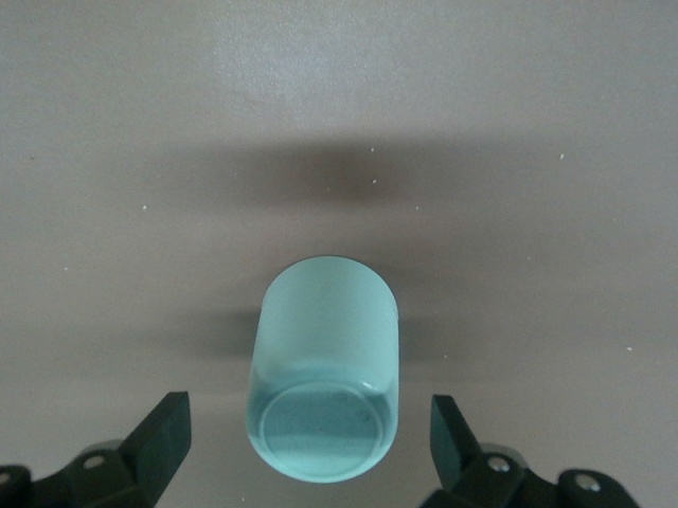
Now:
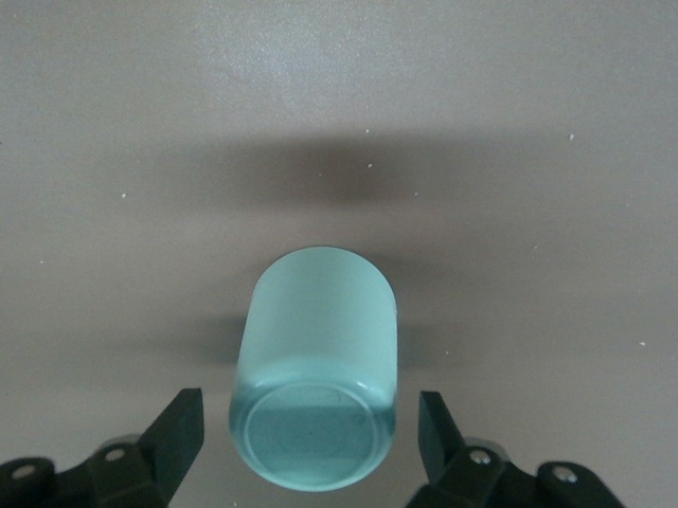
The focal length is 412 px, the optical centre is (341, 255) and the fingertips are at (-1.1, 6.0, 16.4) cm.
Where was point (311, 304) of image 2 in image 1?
[320, 311]
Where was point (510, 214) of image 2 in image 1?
[508, 219]
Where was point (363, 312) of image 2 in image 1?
[368, 318]
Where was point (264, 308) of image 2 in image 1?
[275, 314]
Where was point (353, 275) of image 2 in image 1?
[357, 284]
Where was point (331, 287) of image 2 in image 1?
[337, 295]
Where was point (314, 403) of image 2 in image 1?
[323, 402]
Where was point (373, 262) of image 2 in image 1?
[376, 271]
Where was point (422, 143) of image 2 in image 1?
[424, 149]
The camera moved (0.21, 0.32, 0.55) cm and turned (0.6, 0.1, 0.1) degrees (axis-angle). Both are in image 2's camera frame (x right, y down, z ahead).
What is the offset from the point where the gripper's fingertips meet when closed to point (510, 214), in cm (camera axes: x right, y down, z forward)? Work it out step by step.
Match in image 1: (508, 219)
Lens distortion: small
Without the rotation = (508, 219) rotated by (-0.6, -0.1, -0.1) degrees = (507, 223)
Shift in y = 223 - 214 = 9 px, too small to triangulate
Depth by eye ≈ 19.1 cm
Right of the camera = (x - centre x) × depth / focal length = (510 - 341) × 19.1 / 412 = 7.8 cm
Down from the camera = (y - centre y) × depth / focal length = (214 - 255) × 19.1 / 412 = -1.9 cm
From the fingertips = (right, down, depth) - fingertips = (7.8, -1.9, 19.1) - (-1.1, 6.0, 16.4) = (8.9, -7.9, 2.7) cm
Is that point where the fingertips would close? no
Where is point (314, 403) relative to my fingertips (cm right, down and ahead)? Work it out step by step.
Match in image 1: (323, 402)
Lens distortion: small
Without the rotation = (323, 402) rotated by (-0.6, -0.1, -0.1) degrees = (322, 407)
Shift in x = 322 - 314 = 8 px, too small to triangulate
Depth by eye ≈ 12.6 cm
Right of the camera = (x - centre x) × depth / focal length = (314 - 341) × 12.6 / 412 = -0.8 cm
Down from the camera = (y - centre y) × depth / focal length = (403 - 255) × 12.6 / 412 = 4.5 cm
From the fingertips = (right, down, depth) - fingertips = (-0.8, 4.5, 12.6) - (-1.1, 6.0, 16.4) = (0.3, -1.5, -3.8) cm
Is that point where the fingertips would close? no
